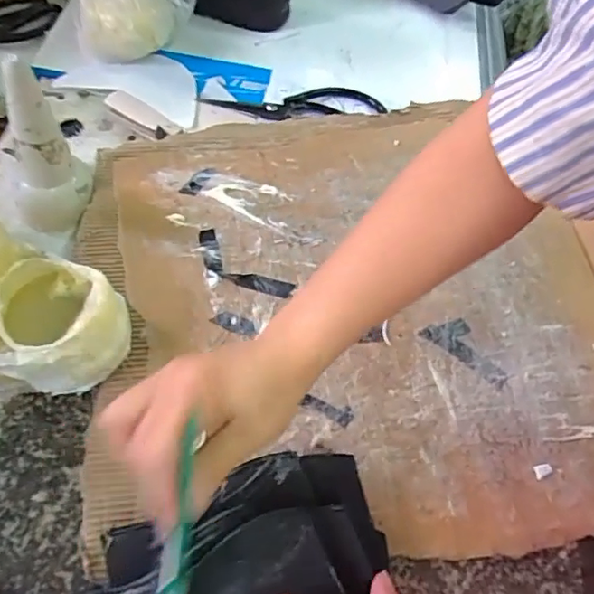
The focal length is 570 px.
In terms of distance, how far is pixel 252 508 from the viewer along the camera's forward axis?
0.343m

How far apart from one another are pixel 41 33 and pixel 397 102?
0.426 m

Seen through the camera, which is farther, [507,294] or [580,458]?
[507,294]

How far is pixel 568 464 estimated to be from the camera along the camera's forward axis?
0.409 metres

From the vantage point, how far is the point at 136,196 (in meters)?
0.489

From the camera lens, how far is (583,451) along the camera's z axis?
1.362 ft

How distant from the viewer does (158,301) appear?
437 millimetres

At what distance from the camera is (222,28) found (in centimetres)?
64.1

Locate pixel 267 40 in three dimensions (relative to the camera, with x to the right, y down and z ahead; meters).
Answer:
(-0.035, -0.297, 0.641)

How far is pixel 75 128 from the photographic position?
560 millimetres

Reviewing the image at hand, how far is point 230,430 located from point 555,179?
0.680 ft

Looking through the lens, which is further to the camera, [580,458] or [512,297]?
[512,297]

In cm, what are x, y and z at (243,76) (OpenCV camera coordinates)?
(-5.8, -24.0, 60.6)

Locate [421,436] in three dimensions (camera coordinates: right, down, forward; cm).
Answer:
(8.7, 9.6, 40.7)

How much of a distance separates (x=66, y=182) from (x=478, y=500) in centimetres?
39.4

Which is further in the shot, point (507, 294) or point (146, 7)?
point (146, 7)

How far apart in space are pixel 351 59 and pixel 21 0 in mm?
403

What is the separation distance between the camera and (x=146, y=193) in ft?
1.611

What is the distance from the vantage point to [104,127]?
557 millimetres

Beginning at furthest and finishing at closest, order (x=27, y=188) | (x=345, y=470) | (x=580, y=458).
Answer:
(x=27, y=188) → (x=580, y=458) → (x=345, y=470)

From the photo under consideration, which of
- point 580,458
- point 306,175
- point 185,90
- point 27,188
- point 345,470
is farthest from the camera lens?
point 185,90

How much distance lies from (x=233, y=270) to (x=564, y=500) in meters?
0.285

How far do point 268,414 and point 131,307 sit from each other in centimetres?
18.0
